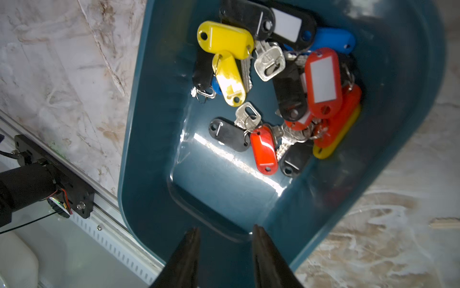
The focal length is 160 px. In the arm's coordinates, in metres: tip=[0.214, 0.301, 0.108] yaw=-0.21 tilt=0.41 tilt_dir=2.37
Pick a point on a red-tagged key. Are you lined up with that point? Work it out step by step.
Red-tagged key: pixel (321, 65)
Spot straight below the gripper: (256, 172)
Gap right in the image: about 0.047 m
Gap up in the image: about 0.096 m
Image right, in the arm's axes = (cos(yaw), sin(yaw)) = (cos(-0.21), sin(-0.21)) = (0.978, -0.208)
Image up, in the arm's axes = (-sin(yaw), cos(yaw)) = (0.208, 0.978)
Move = gap right * image right + gap up * image up = 0.047 * (0.978, -0.208) + 0.096 * (0.208, 0.978) = (0.066, 0.084) m
New position = tip + move = (0.214, 0.301) + (0.066, 0.084) = (0.280, 0.385) m
Length of the move = sqrt(0.066^2 + 0.084^2) = 0.107 m
Lined up (within 0.02 m)? 0.107 >= 0.02, so no
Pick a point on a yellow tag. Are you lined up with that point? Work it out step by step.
Yellow tag: pixel (219, 37)
Spot straight below the gripper: (256, 172)
Gap right in the image: about -0.033 m
Gap up in the image: about 0.120 m
Image right, in the arm's axes = (cos(yaw), sin(yaw)) = (cos(-0.21), sin(-0.21)) = (0.978, -0.208)
Image up, in the arm's axes = (-sin(yaw), cos(yaw)) = (0.208, 0.978)
Move = gap right * image right + gap up * image up = -0.033 * (0.978, -0.208) + 0.120 * (0.208, 0.978) = (-0.007, 0.124) m
New position = tip + move = (0.214, 0.301) + (-0.007, 0.124) = (0.207, 0.425) m
Length of the move = sqrt((-0.007)^2 + 0.124^2) = 0.124 m
Lined up (within 0.02 m)? 0.124 >= 0.02, so no
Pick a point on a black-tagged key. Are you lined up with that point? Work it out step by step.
Black-tagged key: pixel (224, 132)
Spot straight below the gripper: (256, 172)
Gap right in the image: about -0.035 m
Gap up in the image: about 0.041 m
Image right, in the arm's axes = (cos(yaw), sin(yaw)) = (cos(-0.21), sin(-0.21)) = (0.978, -0.208)
Image up, in the arm's axes = (-sin(yaw), cos(yaw)) = (0.208, 0.978)
Move = gap right * image right + gap up * image up = -0.035 * (0.978, -0.208) + 0.041 * (0.208, 0.978) = (-0.026, 0.047) m
New position = tip + move = (0.214, 0.301) + (-0.026, 0.047) = (0.188, 0.348) m
Length of the move = sqrt((-0.026)^2 + 0.047^2) = 0.054 m
Lined up (within 0.02 m)? 0.054 >= 0.02, so no
